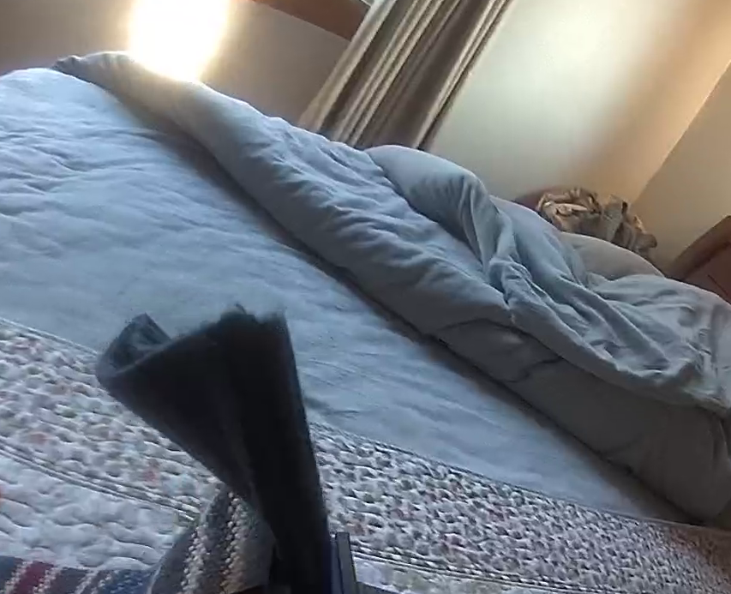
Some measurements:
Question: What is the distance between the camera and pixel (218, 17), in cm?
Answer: 152.7 centimeters

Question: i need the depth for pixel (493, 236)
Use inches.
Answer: 38.9 inches

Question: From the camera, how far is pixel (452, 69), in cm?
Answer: 154.8 centimeters

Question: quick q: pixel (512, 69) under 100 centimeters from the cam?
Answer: no

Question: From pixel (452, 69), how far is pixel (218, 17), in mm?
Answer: 759 millimeters

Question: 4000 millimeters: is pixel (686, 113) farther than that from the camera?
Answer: no

